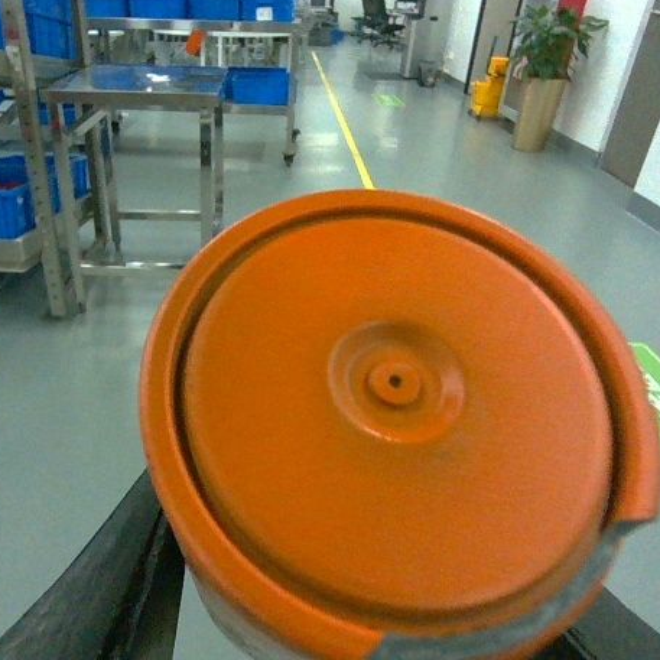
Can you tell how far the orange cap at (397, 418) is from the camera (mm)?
Approximately 65 mm.
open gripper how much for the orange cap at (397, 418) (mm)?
Approximately 55 mm.
